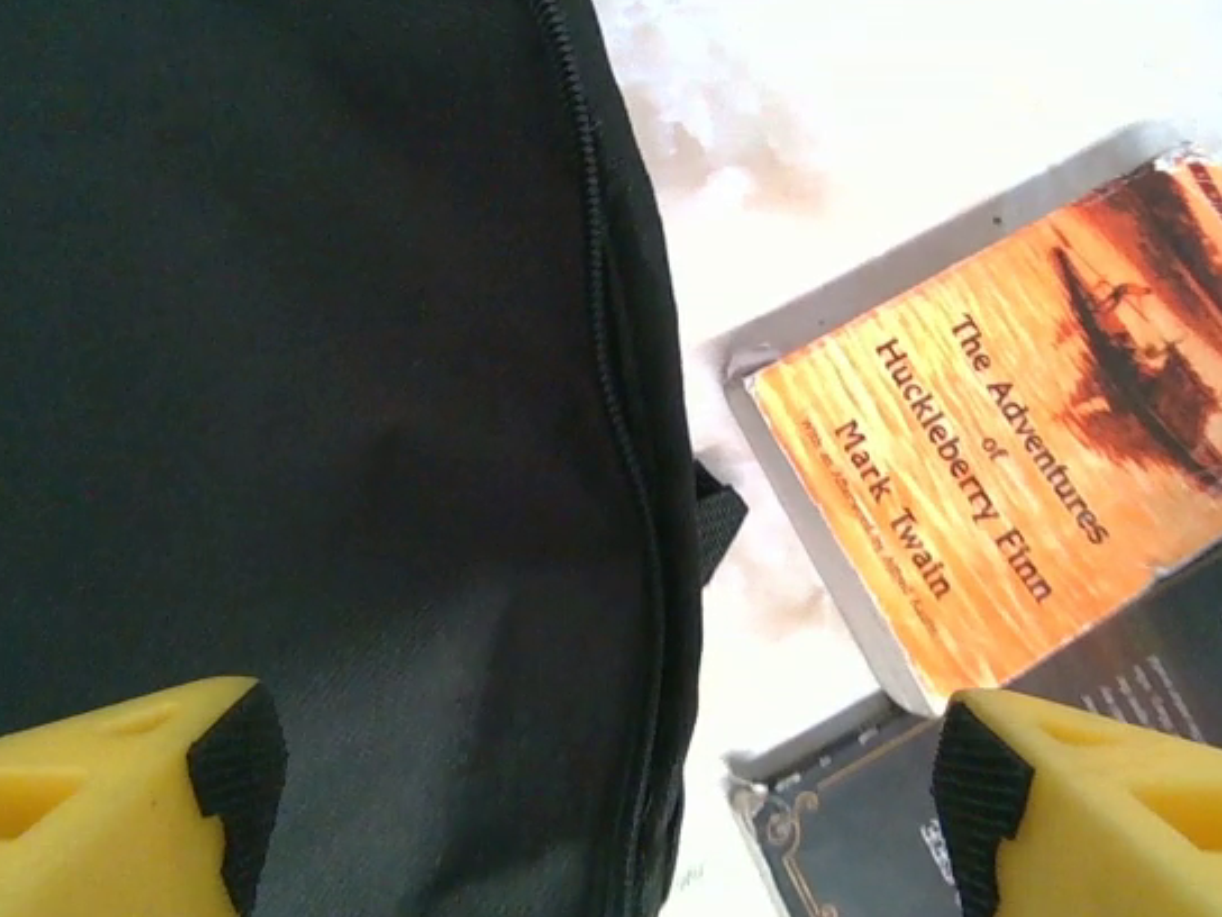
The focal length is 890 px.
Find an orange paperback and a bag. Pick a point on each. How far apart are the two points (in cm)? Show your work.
Orange paperback: pixel (1047, 423), depth ~ 25.5 cm
Bag: pixel (293, 356), depth ~ 23.7 cm
Difference in the image plane ~ 21.3 cm
Depth difference = 25.5 - 23.7 = 1.8 cm
Distance = sqrt(difference in the image plane**2 + depth difference**2) = sqrt(21.3**2 + 1.8**2) = 21.4 cm
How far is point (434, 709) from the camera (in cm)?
22.7
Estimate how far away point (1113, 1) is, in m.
0.310
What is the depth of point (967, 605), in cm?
24.0
